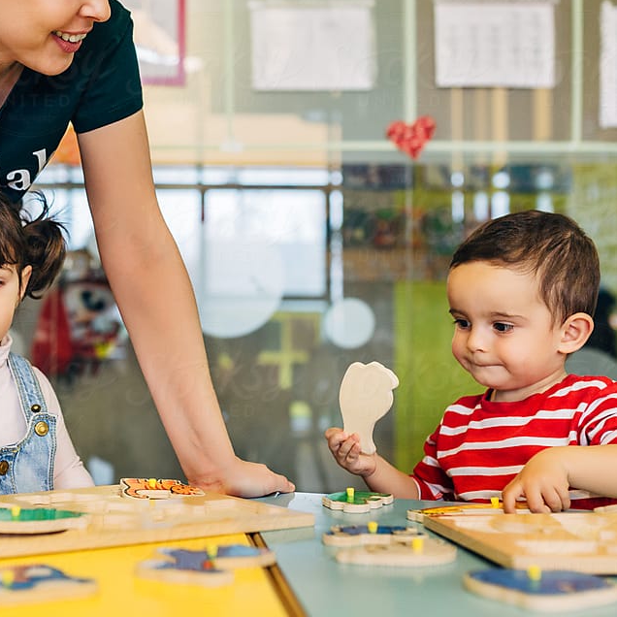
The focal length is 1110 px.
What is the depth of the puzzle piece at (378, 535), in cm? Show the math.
Endpoints: (322, 539), (421, 532)
Physical span ≈ 6.1 cm
Apparent span = √((421 − 322)² + (539 − 532)²) = 99 px
Distance = focal length × physical span ÷ apparent span = 1110 × 6.1 ÷ 99 = 68.4 cm
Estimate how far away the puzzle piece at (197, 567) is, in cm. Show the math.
Endpoints: (136, 570), (275, 562)
Physical span ≈ 7.4 cm
Apparent span = √((275 − 136)² + (570 − 562)²) = 139 px
Distance = focal length × physical span ÷ apparent span = 1110 × 7.4 ÷ 139 = 59.1 cm
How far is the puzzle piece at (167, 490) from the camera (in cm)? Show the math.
Endpoints: (121, 490), (202, 490)
Physical span ≈ 6.4 cm
Apparent span = 202 − 121 = 81 px
Distance = focal length × physical span ÷ apparent span = 1110 × 6.4 ÷ 81 = 87.7 cm
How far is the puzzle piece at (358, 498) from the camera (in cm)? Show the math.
Endpoints: (324, 495), (387, 506)
Physical span ≈ 5.0 cm
Apparent span = √((387 − 324)² + (506 − 495)²) = 64 px
Distance = focal length × physical span ÷ apparent span = 1110 × 5.0 ÷ 64 = 86.7 cm
